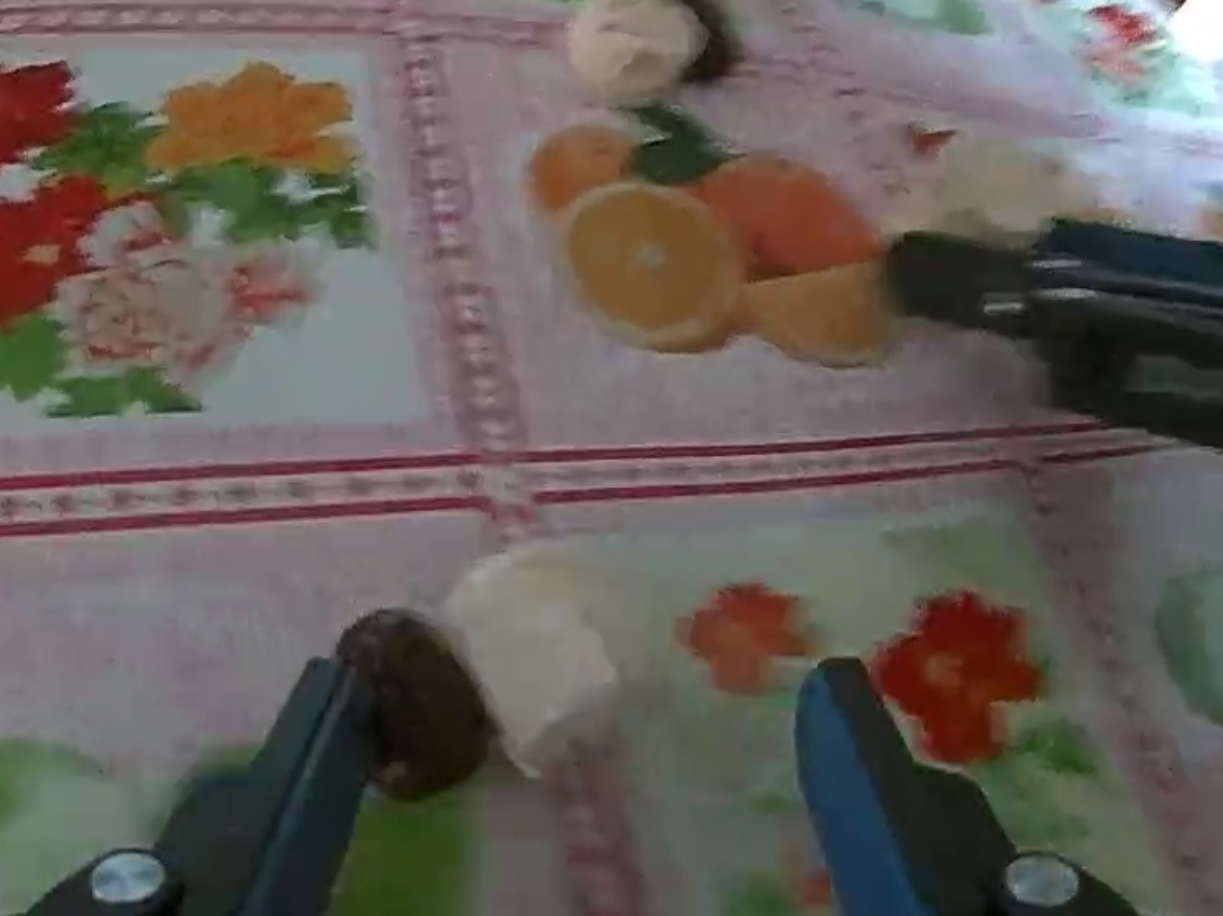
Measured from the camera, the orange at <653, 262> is 20.7 centimeters away.
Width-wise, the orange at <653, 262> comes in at 3.8 centimeters.
